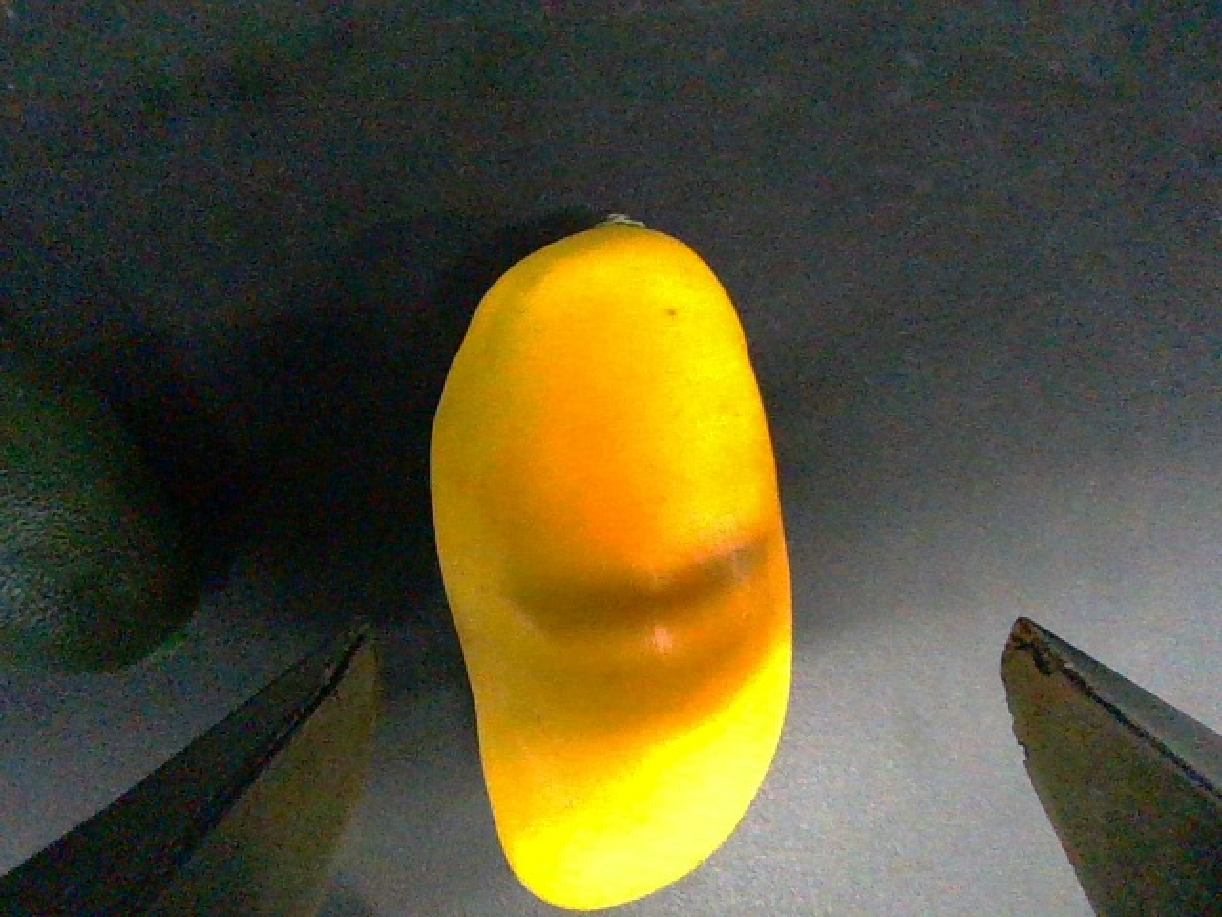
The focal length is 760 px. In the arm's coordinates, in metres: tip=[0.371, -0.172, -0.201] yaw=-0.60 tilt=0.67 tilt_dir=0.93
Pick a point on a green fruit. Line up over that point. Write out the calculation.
Green fruit: pixel (67, 518)
Where the gripper would land: (663, 632)
Error right in the picture ≈ -0.094 m
Error up in the picture ≈ 0.016 m
Picture right, in the arm's axes = (cos(yaw), sin(yaw)) = (cos(-0.60), sin(-0.60)) = (0.825, -0.565)
Picture up, in the arm's axes = (-sin(yaw), cos(yaw)) = (0.565, 0.825)
Move = error right * picture right + error up * picture up = -0.094 * (0.825, -0.565) + 0.016 * (0.565, 0.825) = (-0.069, 0.066) m
New position = tip + move = (0.371, -0.172) + (-0.069, 0.066) = (0.302, -0.106) m
Length of the move = sqrt((-0.069)^2 + 0.066^2) = 0.095 m
Lined up to begin with (within 0.02 m)? 0.095 >= 0.02, so no
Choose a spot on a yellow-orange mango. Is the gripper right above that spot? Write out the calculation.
Yellow-orange mango: pixel (611, 575)
Where the gripper would land: (663, 632)
Error right in the picture ≈ -0.008 m
Error up in the picture ≈ 0.008 m
Picture right, in the arm's axes = (cos(yaw), sin(yaw)) = (cos(-0.60), sin(-0.60)) = (0.825, -0.565)
Picture up, in the arm's axes = (-sin(yaw), cos(yaw)) = (0.565, 0.825)
Move = error right * picture right + error up * picture up = -0.008 * (0.825, -0.565) + 0.008 * (0.565, 0.825) = (-0.002, 0.011) m
New position = tip + move = (0.371, -0.172) + (-0.002, 0.011) = (0.369, -0.161) m
Length of the move = sqrt((-0.002)^2 + 0.011^2) = 0.011 m
Lined up (within 0.02 m)? 0.011 < 0.02, so yes
